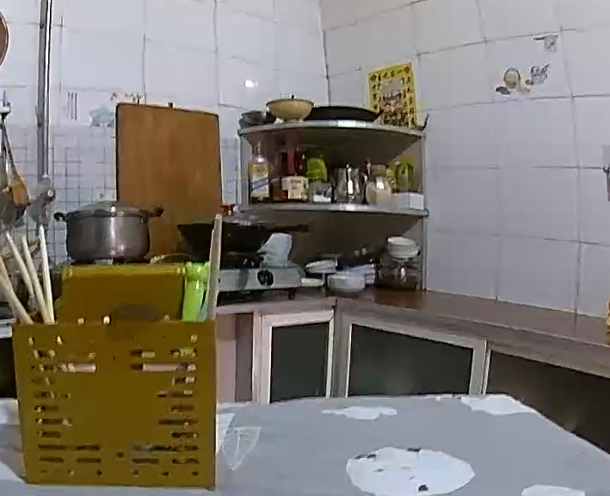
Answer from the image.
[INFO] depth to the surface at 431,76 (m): 2.09
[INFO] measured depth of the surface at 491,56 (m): 1.88
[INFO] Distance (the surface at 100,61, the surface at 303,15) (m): 1.10
